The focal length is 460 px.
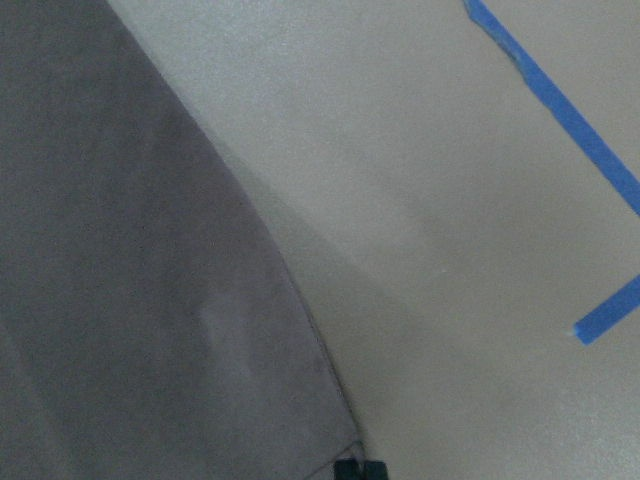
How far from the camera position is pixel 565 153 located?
0.21m

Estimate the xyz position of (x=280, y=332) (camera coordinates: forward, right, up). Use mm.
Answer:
(203, -18, -41)

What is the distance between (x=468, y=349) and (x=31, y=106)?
23.7 cm

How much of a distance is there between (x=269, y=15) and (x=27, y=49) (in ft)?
0.41

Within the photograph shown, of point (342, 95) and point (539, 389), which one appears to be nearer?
point (539, 389)

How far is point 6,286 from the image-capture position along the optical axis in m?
0.22

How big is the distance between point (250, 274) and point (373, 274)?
0.182 ft

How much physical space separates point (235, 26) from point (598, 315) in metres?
0.21

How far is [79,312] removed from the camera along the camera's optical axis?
0.21m

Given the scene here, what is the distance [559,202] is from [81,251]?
0.22m

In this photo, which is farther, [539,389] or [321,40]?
[321,40]

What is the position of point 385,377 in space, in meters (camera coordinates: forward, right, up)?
(0.201, 0.028, -0.060)

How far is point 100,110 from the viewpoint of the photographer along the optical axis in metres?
0.23

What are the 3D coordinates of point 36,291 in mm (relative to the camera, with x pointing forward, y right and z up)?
(215, -133, -25)

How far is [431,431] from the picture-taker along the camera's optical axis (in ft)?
0.65

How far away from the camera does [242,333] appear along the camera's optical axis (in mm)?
204

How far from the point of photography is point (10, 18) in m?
0.23

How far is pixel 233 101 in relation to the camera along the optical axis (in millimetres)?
222

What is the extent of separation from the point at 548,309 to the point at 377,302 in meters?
0.07

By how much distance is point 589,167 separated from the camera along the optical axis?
0.21 meters
